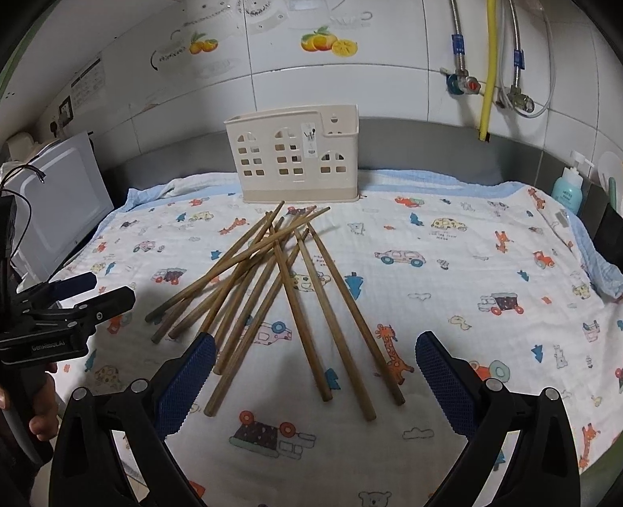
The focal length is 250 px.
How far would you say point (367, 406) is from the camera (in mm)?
140

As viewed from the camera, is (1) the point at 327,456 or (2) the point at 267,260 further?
(2) the point at 267,260

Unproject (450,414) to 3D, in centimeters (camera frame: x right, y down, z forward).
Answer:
(5.1, 5.8, 6.4)

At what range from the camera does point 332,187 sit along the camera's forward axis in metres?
0.355

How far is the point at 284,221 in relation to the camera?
0.336 meters

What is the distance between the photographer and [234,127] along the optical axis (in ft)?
1.030

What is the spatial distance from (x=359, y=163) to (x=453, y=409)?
1.461 feet

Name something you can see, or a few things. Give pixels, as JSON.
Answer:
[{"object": "blue bottle", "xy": [568, 191]}, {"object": "yellow hose", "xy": [491, 65]}, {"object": "white appliance", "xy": [56, 201]}]

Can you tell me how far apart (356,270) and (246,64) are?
0.425m

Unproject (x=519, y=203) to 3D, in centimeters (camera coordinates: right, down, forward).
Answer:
(38.8, -9.9, 32.9)

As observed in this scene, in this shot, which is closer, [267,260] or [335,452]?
[335,452]

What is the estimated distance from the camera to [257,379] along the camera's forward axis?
0.539 feet

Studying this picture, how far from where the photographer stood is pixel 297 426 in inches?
5.29

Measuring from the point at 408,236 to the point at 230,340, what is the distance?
230 mm

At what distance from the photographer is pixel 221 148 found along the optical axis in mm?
438

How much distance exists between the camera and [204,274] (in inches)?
10.47

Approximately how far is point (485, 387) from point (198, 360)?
0.361 feet

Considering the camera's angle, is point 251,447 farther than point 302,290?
No
